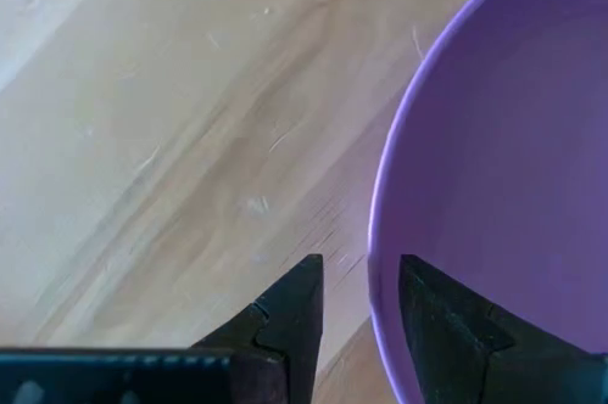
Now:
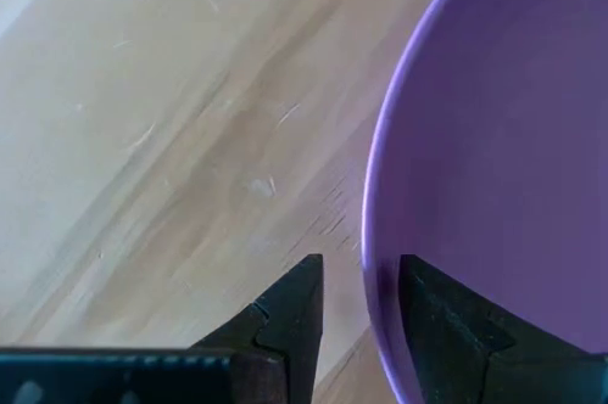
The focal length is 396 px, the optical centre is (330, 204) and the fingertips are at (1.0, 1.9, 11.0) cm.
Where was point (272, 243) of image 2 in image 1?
[266, 256]
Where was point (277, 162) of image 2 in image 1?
[270, 184]
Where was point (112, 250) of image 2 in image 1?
[118, 262]
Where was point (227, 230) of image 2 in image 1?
[224, 245]
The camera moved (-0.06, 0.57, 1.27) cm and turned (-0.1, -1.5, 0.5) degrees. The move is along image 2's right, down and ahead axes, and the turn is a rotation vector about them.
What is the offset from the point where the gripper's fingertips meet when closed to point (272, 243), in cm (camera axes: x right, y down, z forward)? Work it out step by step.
In image 1: (266, 256)
Lens distortion: small
Corrected for the turn = (266, 256) rotated by (0.1, 1.5, -0.5) degrees = (277, 256)
Disparity in y = 256 − 243 = 13 px
Pixels from centre = 256 − 204 = 52 px
Depth = (focal length × move down − pixels from centre × move ahead) ÷ disparity = (396 × 0.57 − 52 × 1.27) ÷ 13 = (225.72 − 66.04) ÷ 13 = 159.68 ÷ 13 = 12.3 cm
Right of the camera = (x − centre x) × depth ÷ focal length = (272 − 330) × 12.3 ÷ 396 = -1.8 cm
Down from the camera = (y − centre y) × depth ÷ focal length = (243 − 204) × 12.3 ÷ 396 = 1.2 cm
Offset = (right, down, depth) − fingertips = (-1.8, 1.2, 12.3) − (1.0, 1.9, 11.0) = (-2.8, -0.7, 1.3) cm
Would closing now pinch that exact spot? maybe
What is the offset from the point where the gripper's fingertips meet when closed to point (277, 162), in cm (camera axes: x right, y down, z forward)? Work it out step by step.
In image 1: (270, 184)
Lens distortion: small
Corrected for the turn = (270, 184) rotated by (0.1, 1.5, -0.5) degrees = (280, 184)
Disparity in y = 184 − 162 = 22 px
Pixels from centre = 184 − 204 = -20 px
Depth = (focal length × move down − pixels from centre × move ahead) ÷ disparity = (396 × 0.57 − (-20) × 1.27) ÷ 22 = (225.72 − (-25.4)) ÷ 22 = 251.12 ÷ 22 = 11.4 cm
Right of the camera = (x − centre x) × depth ÷ focal length = (277 − 330) × 11.4 ÷ 396 = -1.5 cm
Down from the camera = (y − centre y) × depth ÷ focal length = (162 − 204) × 11.4 ÷ 396 = -1.2 cm
Offset = (right, down, depth) − fingertips = (-1.5, -1.2, 11.4) − (1.0, 1.9, 11.0) = (-2.5, -3.1, 0.4) cm
Would closing now pinch that exact spot? no
